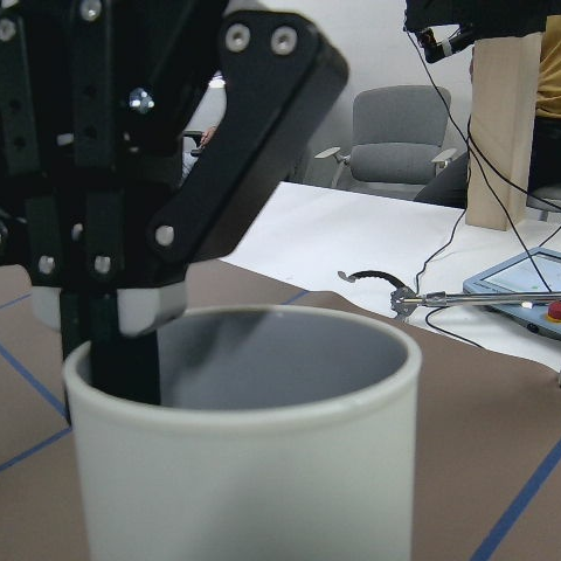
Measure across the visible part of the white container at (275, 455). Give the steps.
Actual size ≈ 8.3 cm
Edges: (74, 433), (414, 433)
Size in pixels = 414 − 74 = 340 px
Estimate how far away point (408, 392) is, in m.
0.12
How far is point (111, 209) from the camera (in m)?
0.13
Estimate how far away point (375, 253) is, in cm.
116.6
